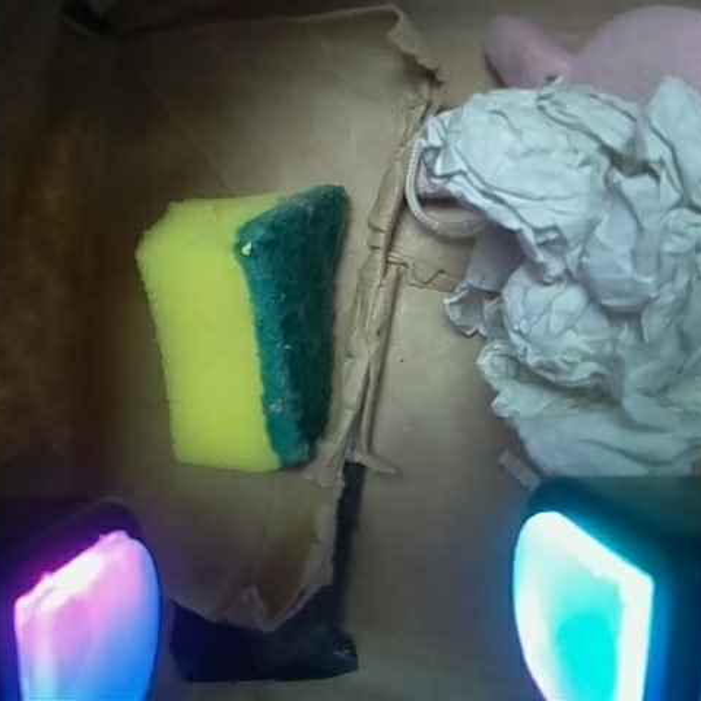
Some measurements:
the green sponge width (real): 3.6cm
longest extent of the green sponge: 5.3cm
